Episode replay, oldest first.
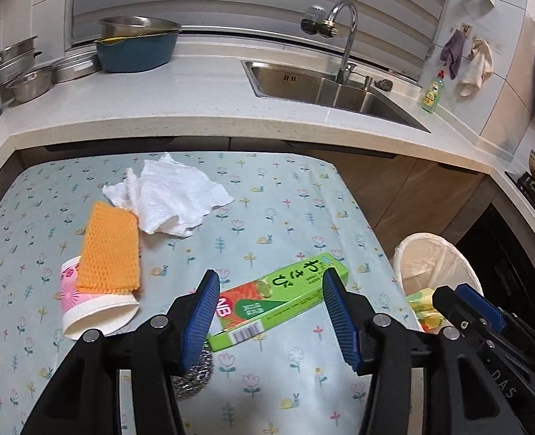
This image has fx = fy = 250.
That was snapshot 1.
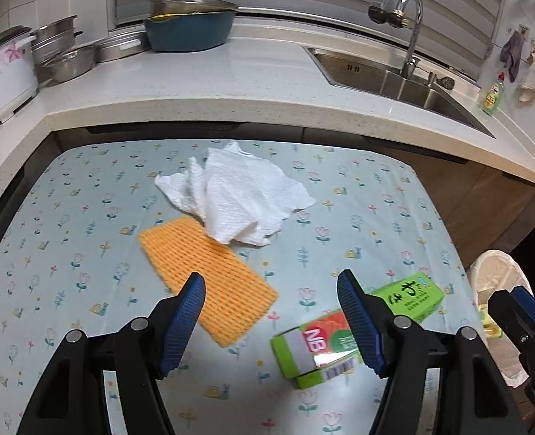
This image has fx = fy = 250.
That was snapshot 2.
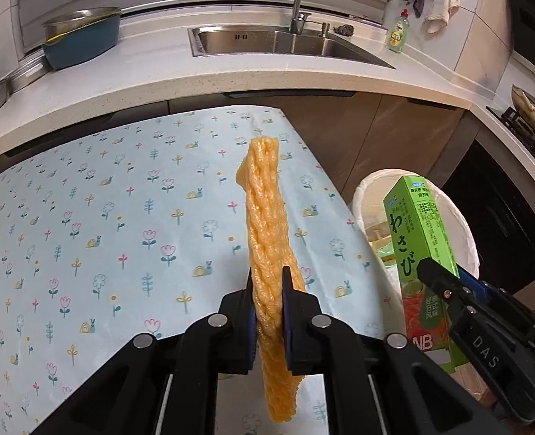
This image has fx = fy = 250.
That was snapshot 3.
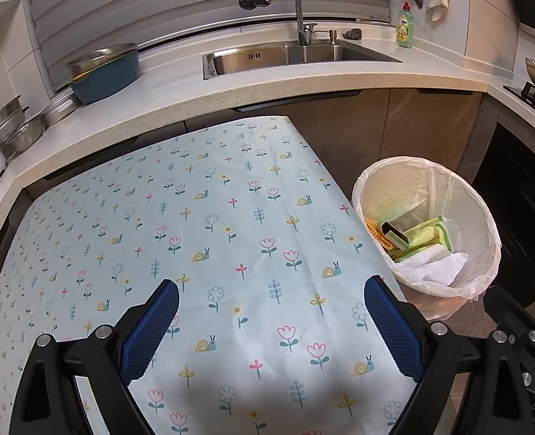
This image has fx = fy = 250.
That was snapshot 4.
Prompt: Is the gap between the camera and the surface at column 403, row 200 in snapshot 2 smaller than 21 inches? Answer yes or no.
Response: yes

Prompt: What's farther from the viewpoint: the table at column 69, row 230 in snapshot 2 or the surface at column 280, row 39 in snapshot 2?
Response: the surface at column 280, row 39 in snapshot 2

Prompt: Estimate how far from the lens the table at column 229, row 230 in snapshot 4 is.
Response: about 11 inches

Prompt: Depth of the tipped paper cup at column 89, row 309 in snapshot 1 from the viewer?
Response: about 7 inches

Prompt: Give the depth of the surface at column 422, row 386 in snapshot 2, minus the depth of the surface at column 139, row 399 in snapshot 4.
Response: -4 inches

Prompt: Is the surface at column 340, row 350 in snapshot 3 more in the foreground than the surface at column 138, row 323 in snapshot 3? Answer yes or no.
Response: yes

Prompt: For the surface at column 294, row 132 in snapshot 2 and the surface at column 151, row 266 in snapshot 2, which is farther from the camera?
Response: the surface at column 294, row 132 in snapshot 2

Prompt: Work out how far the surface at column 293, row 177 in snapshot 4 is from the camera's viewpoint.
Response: about 13 inches

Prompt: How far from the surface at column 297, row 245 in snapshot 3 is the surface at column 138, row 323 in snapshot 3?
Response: about 7 inches

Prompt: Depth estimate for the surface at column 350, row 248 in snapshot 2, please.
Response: about 10 inches

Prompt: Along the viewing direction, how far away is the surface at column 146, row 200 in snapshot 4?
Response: about 13 inches

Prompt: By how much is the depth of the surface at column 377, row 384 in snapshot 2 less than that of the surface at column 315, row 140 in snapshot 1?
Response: 12 inches

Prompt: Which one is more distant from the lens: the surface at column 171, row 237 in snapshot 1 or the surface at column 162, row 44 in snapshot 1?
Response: the surface at column 162, row 44 in snapshot 1

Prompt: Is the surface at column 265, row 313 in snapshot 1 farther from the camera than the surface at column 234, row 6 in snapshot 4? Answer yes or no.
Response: no

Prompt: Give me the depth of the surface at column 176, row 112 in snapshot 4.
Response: about 17 inches

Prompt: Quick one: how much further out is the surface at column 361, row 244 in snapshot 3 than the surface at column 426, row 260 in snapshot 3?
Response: about 4 inches

